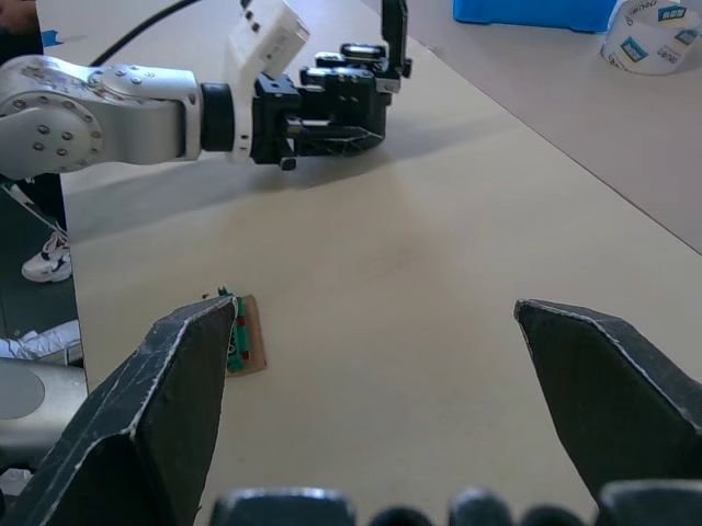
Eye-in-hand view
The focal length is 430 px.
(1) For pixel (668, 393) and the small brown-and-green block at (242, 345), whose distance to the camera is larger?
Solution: small brown-and-green block at (242, 345)
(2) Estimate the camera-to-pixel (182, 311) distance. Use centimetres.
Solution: 8.3
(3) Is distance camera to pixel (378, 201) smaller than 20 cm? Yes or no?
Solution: no
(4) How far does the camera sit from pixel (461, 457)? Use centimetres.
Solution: 19.6
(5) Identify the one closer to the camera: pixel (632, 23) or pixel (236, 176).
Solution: pixel (236, 176)
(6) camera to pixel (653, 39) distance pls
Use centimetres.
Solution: 42.0
